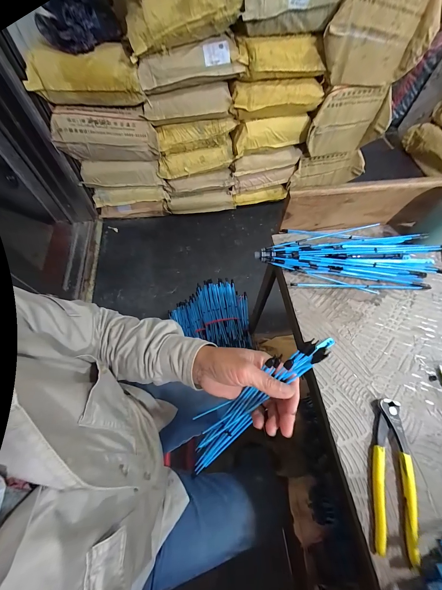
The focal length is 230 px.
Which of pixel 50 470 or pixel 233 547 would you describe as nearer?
pixel 50 470

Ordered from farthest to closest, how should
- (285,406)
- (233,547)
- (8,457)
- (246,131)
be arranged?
(246,131)
(233,547)
(285,406)
(8,457)

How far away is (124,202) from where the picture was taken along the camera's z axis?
1353mm

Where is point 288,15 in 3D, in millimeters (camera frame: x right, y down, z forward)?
(242, -1007, 839)

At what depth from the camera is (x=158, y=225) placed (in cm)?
147.6

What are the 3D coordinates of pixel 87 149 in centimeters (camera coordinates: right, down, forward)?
(-62.7, -67.9, 109.1)

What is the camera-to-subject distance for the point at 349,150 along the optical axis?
131.3 cm

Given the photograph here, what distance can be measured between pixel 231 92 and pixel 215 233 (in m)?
0.67

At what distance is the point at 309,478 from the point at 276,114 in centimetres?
151.5

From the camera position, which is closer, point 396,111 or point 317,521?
point 317,521

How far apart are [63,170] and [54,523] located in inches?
56.19

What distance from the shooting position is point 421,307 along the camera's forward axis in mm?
412

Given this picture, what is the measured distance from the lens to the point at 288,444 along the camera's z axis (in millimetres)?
809

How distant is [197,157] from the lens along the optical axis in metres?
1.22

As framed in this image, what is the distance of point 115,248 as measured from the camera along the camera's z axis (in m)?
1.43

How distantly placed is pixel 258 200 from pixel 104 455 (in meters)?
1.54

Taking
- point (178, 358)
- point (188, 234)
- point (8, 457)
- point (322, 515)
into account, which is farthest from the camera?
point (188, 234)

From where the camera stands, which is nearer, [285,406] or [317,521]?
[285,406]

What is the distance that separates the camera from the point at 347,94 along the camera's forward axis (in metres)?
1.06

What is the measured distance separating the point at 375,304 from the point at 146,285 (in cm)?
110.7

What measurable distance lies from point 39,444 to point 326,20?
4.665 ft

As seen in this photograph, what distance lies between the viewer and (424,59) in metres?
1.57

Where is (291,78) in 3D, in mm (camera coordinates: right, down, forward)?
(314, -960, 1032)
